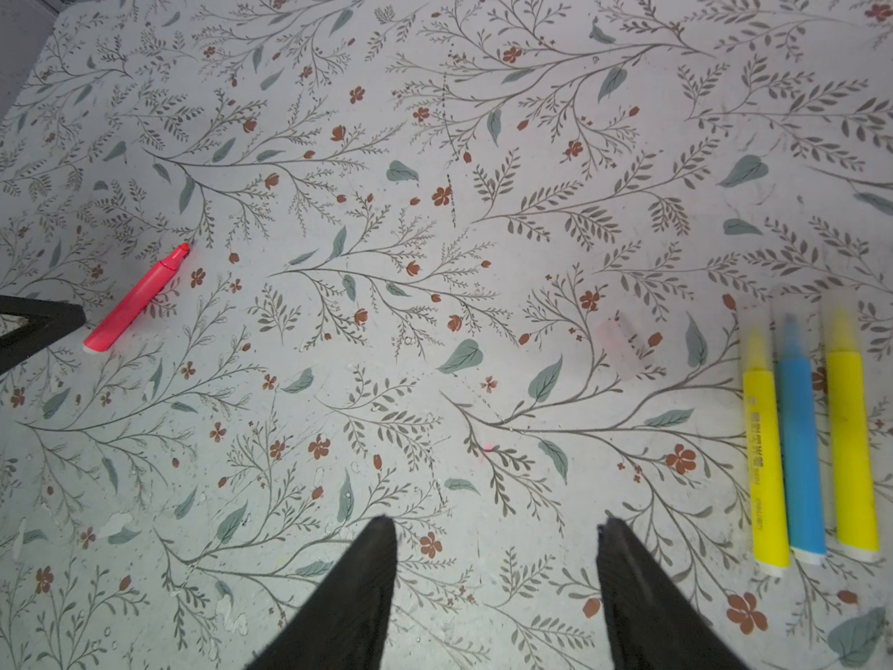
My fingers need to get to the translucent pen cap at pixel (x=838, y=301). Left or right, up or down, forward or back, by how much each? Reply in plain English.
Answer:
0.199m to the right, 0.002m up and 0.135m forward, relative to the hand.
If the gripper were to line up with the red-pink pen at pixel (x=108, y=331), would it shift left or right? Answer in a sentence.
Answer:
That's left.
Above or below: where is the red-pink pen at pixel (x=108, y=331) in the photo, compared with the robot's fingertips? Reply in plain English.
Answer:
In the photo, the red-pink pen at pixel (x=108, y=331) is above the robot's fingertips.
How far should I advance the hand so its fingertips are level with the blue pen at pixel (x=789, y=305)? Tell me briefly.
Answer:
Estimated 0.144m.
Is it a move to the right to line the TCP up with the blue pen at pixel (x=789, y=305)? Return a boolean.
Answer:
true
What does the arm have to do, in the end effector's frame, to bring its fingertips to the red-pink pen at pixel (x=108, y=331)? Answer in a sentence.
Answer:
The fingertips will meet the red-pink pen at pixel (x=108, y=331) after a gripper-frame move of 0.342m to the left, 0.066m down and 0.236m forward.
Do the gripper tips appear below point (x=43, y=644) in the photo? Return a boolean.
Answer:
False.
